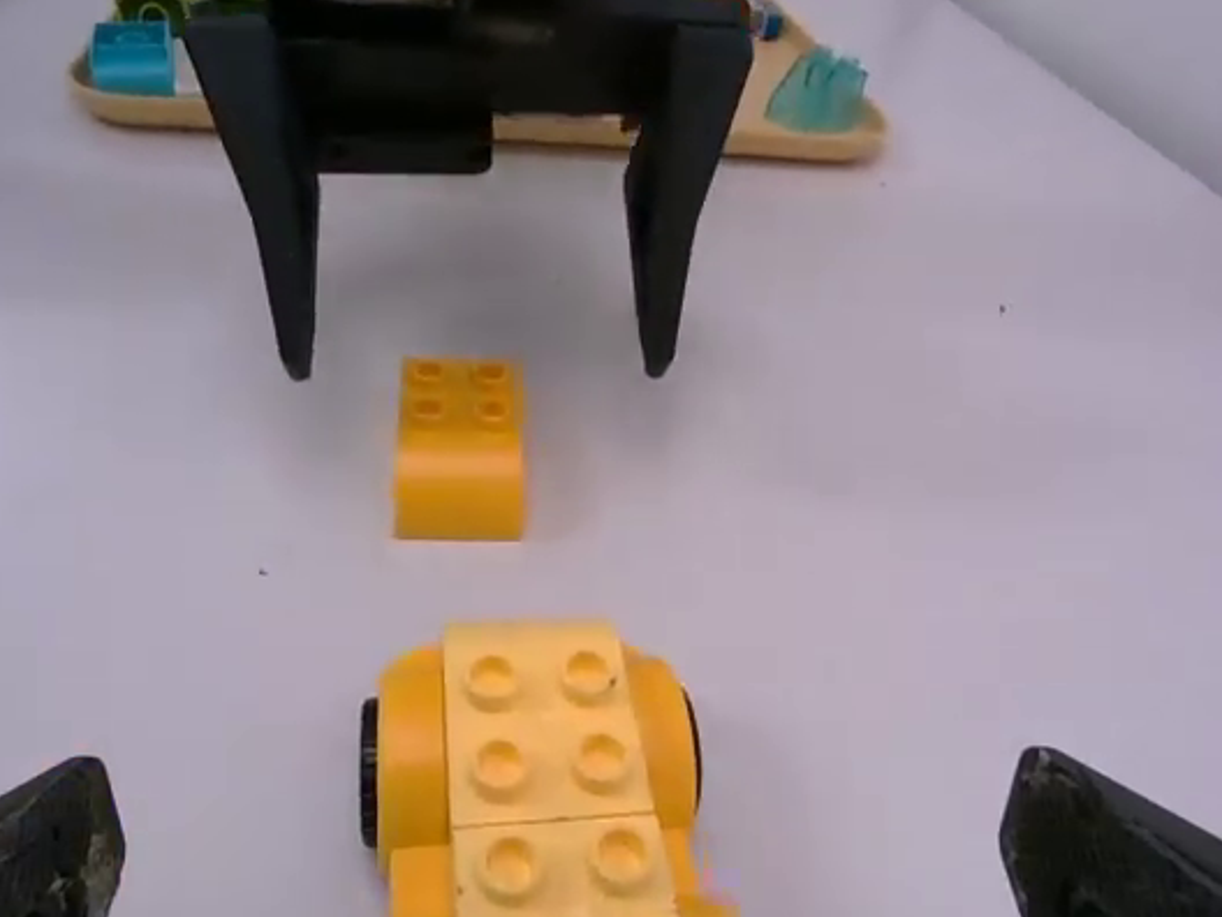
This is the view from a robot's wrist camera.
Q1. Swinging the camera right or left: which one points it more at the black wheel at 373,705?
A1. Left

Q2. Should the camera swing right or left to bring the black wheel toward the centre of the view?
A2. Left

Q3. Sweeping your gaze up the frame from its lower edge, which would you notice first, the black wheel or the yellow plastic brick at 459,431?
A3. The black wheel

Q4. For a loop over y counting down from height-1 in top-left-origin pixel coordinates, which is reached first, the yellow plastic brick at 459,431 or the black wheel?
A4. The black wheel

